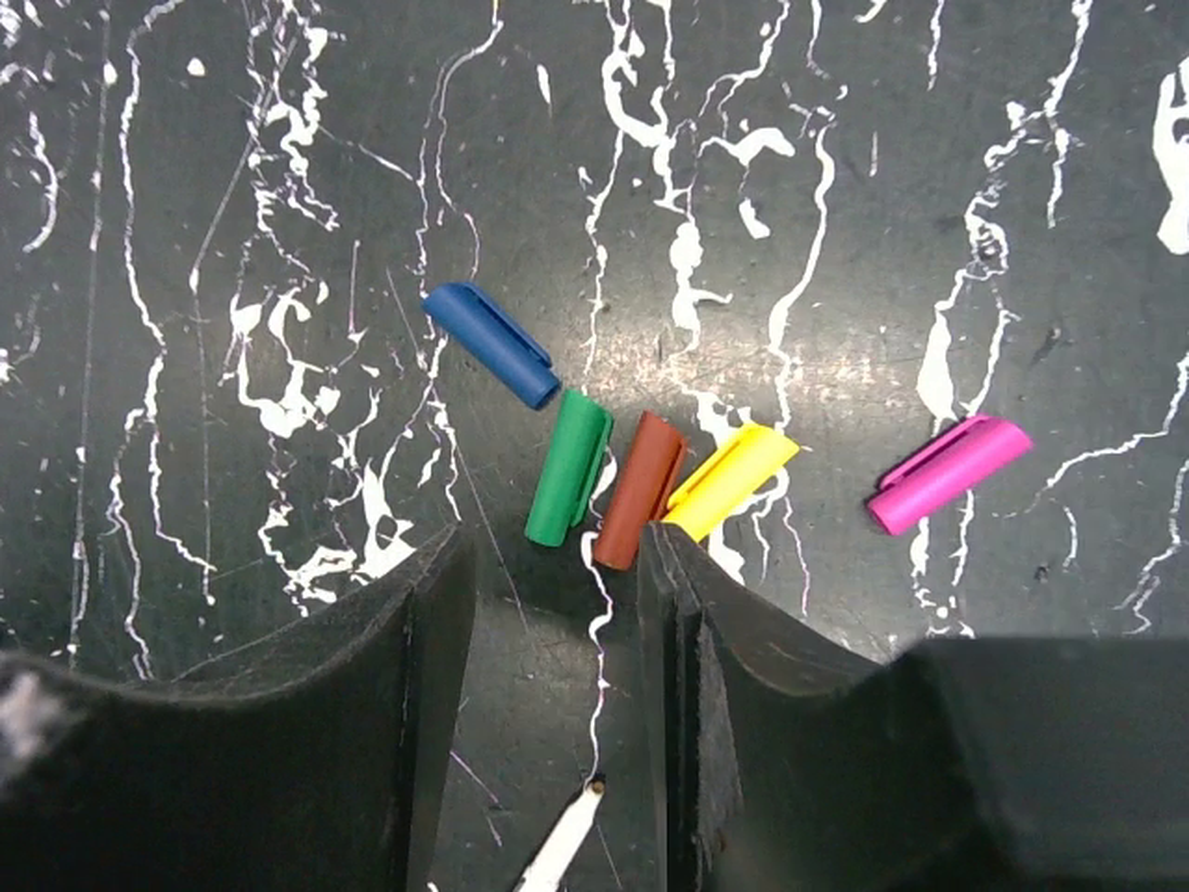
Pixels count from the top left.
**Question:** Would pulling the red cap at (645, 484) toward the blue cap at (459, 307) mean dragging it to the right in the image? Return JSON.
**Answer:** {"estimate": "no"}

**Question:** Would a leftward swipe starting at the red cap at (645, 484), as seen by the camera, head toward the blue cap at (459, 307)? Return JSON.
**Answer:** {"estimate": "yes"}

**Question:** Relative to the purple cap at (976, 446), is the camera's pointing error a leftward one? Return JSON.
**Answer:** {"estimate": "yes"}

**Question:** Scanning this photo from bottom to top, which of the blue cap at (459, 307) or the red cap at (645, 484) do you reach last? Return JSON.
**Answer:** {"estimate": "the blue cap"}

